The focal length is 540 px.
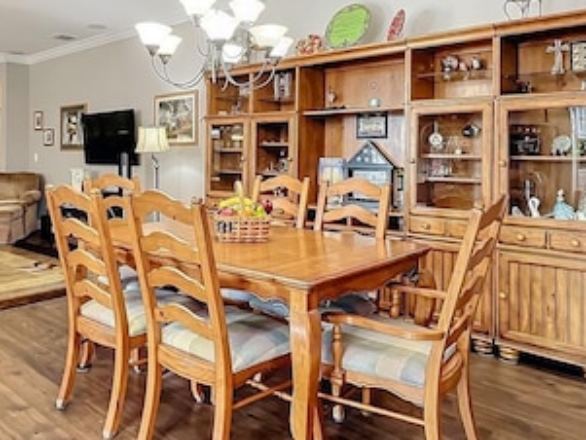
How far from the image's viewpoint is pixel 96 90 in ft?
22.3

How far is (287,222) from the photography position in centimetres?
349

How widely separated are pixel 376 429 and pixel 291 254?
2.86 ft

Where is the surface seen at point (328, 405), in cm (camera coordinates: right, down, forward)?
(15, 88, 279)

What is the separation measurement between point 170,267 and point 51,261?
4062 mm

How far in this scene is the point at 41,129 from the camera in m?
7.77

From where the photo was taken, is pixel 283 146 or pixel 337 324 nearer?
pixel 337 324

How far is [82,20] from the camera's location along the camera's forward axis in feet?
18.9

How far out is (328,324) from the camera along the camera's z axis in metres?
2.28

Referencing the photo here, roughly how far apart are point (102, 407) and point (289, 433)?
2.92 ft

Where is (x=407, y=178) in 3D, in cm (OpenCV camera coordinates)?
(73, -30, 371)

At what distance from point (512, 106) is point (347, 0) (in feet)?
5.69

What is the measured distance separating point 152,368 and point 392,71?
2963mm

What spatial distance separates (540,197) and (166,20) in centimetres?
415

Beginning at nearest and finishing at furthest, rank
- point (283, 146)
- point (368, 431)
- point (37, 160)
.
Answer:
point (368, 431) → point (283, 146) → point (37, 160)

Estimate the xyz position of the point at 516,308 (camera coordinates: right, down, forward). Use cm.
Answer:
(125, 48, 339)

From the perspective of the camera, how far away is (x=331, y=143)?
4.53 m

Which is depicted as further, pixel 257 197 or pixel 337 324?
pixel 257 197

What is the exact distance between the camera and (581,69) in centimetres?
326

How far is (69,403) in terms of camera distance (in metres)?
2.58

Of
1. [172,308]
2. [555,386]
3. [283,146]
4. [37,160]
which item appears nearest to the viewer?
[172,308]

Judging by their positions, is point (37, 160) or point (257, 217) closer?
point (257, 217)

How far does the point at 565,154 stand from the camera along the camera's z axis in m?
3.37
